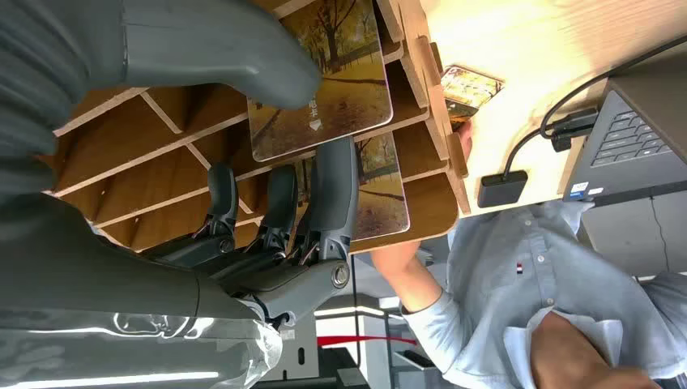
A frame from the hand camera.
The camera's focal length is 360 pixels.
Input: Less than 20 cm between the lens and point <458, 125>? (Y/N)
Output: N
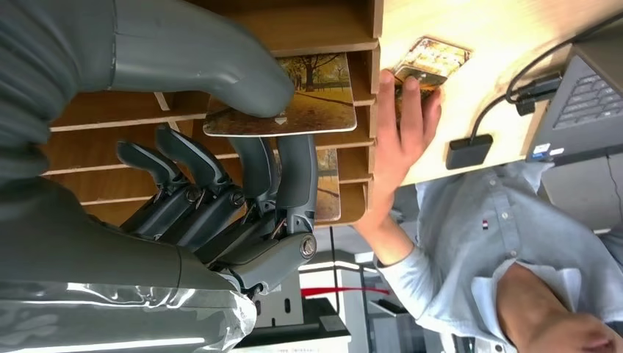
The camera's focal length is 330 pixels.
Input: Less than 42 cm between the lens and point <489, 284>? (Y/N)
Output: N
